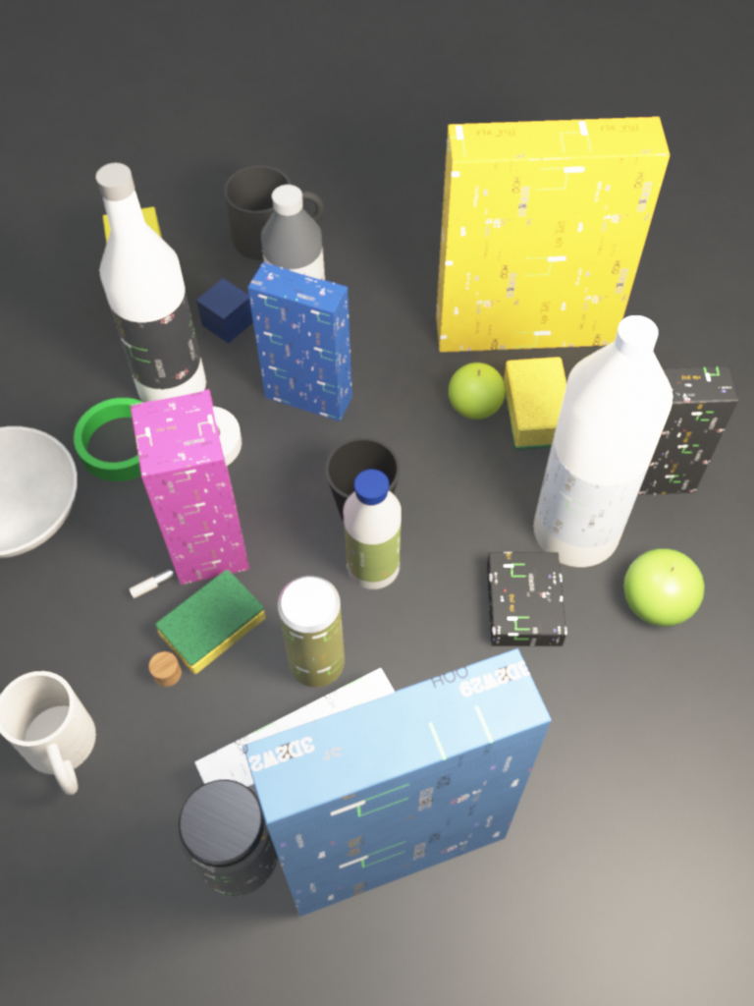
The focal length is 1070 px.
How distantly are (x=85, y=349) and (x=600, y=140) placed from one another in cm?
61.0

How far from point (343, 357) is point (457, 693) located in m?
0.50

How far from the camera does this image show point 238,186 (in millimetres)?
1278

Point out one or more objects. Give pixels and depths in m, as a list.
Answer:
- box (525,599): 1.027 m
- can (312,631): 0.900 m

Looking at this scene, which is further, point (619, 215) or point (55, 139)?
point (55, 139)

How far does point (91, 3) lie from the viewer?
156.0 centimetres

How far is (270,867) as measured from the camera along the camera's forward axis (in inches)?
35.52

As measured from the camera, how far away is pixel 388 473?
1.08 m

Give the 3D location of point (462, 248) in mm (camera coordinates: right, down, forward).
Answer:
(87, -258, 1081)

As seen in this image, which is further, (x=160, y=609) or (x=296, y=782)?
(x=160, y=609)

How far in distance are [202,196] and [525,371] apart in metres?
0.49

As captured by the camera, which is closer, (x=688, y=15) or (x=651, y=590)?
(x=651, y=590)

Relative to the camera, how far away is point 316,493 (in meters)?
1.12

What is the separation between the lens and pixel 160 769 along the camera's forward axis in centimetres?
97.2

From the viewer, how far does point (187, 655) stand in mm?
1003

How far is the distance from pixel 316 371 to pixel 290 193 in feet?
0.60

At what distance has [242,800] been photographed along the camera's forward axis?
84.3cm

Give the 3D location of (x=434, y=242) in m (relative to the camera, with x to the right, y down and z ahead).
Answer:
(0.070, -0.319, 1.310)
